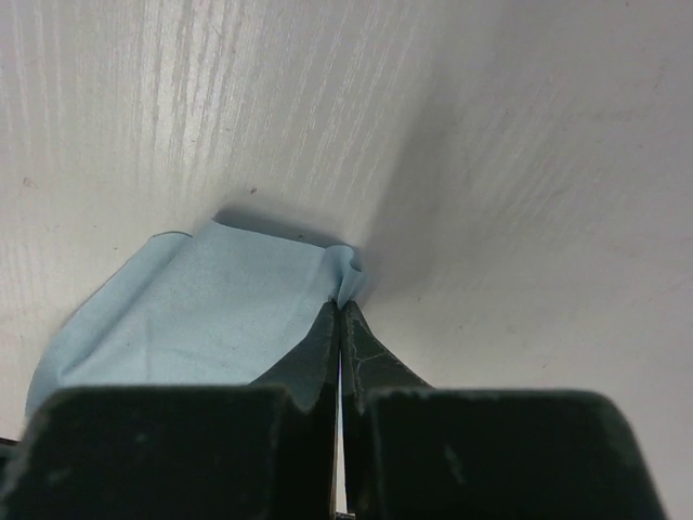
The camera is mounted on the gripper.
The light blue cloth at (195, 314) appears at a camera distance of 15.3 cm.
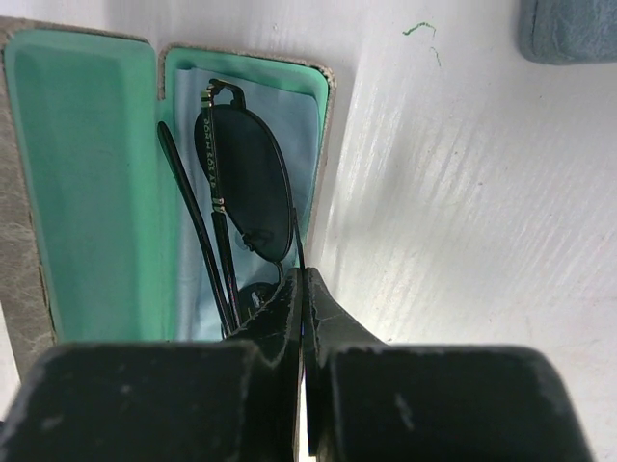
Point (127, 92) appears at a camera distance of 12.5 cm.
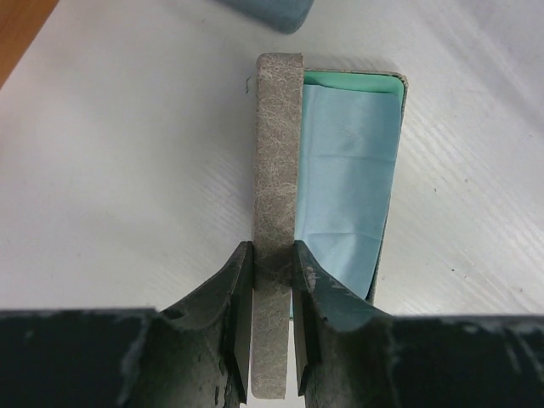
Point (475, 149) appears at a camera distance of 20.7 cm.
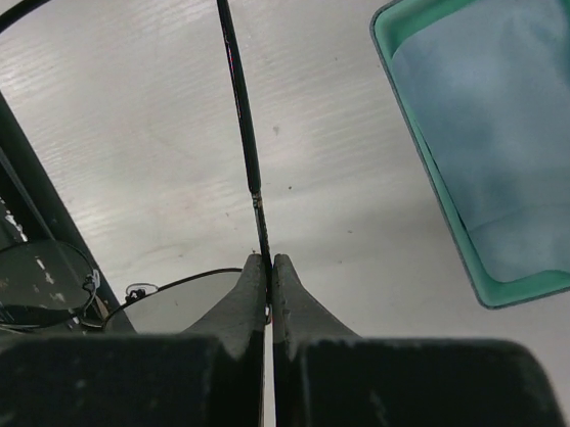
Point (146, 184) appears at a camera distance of 23.8 cm.
